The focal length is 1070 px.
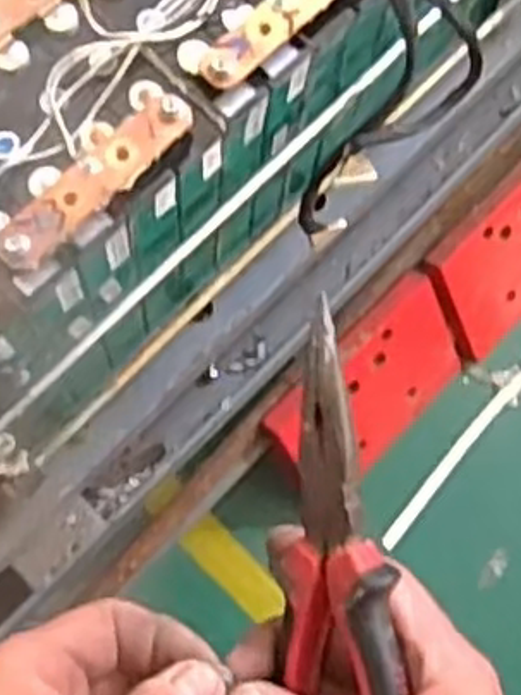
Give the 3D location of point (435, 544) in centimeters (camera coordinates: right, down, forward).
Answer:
(22.7, 25.1, 144.3)

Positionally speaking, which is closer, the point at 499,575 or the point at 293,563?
the point at 293,563

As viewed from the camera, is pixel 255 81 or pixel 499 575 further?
pixel 499 575

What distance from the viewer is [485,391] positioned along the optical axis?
1.485m

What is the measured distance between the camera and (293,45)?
0.504m

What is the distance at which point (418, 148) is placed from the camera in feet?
2.560

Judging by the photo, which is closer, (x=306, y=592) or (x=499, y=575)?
(x=306, y=592)

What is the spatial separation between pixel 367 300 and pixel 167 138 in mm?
869

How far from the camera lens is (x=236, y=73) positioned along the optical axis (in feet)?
1.595

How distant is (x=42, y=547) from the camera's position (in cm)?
69.4

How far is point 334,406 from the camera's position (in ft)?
1.285

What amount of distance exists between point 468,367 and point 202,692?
1116 mm

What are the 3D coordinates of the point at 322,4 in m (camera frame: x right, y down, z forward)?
(0.030, -0.165, 0.501)

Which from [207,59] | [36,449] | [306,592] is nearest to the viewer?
[306,592]

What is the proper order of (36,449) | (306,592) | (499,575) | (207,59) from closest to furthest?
(306,592), (207,59), (36,449), (499,575)

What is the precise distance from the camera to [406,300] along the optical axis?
1349 millimetres

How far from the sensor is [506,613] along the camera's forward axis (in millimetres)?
1443

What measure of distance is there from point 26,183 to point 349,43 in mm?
198

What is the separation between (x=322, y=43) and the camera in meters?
0.520

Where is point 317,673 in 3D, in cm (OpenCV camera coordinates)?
(2.1, 12.1, 42.3)

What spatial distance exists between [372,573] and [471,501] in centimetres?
112.0

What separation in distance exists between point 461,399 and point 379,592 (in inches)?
43.78

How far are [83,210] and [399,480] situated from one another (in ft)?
3.365
